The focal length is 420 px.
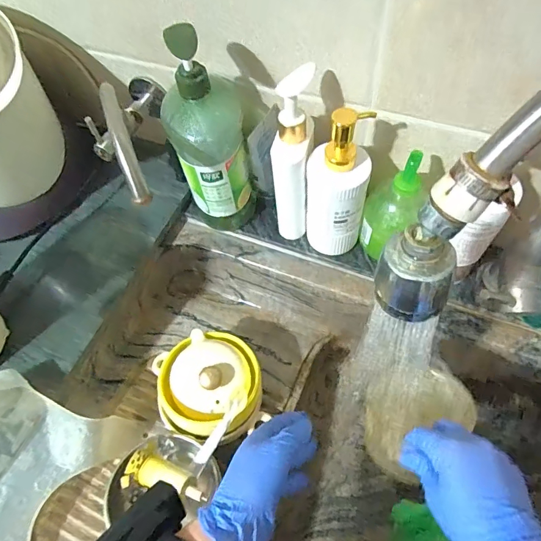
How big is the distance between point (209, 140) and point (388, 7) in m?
0.23

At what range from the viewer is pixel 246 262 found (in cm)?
63.1

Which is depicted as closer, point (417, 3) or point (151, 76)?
point (417, 3)

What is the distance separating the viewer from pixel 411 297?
282 millimetres

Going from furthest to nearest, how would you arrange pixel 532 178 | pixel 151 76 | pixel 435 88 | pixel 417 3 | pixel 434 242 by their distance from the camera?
pixel 151 76 → pixel 532 178 → pixel 435 88 → pixel 417 3 → pixel 434 242

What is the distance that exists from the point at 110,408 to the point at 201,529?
36.1cm

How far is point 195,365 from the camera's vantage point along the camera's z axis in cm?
54.5

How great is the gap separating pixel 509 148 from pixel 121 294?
1.683 feet

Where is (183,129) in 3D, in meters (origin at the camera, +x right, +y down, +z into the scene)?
(-0.100, -0.163, 0.481)

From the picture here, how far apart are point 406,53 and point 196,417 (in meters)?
0.47

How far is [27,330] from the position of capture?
0.58 m

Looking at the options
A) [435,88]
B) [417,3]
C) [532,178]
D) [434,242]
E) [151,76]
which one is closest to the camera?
[434,242]

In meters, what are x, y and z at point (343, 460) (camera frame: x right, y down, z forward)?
(0.114, 0.296, 0.650)

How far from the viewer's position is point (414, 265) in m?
0.26

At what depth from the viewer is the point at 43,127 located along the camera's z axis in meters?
0.57

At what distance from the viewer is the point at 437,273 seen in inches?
10.07

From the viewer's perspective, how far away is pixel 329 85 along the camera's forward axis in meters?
0.48

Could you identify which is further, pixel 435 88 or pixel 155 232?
pixel 155 232

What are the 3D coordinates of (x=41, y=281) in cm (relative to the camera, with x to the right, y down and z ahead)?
(-32.8, 1.5, 59.8)

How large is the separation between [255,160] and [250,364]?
0.27 m

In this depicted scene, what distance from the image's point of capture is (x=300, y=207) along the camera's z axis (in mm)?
550

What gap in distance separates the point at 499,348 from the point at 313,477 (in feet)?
1.07
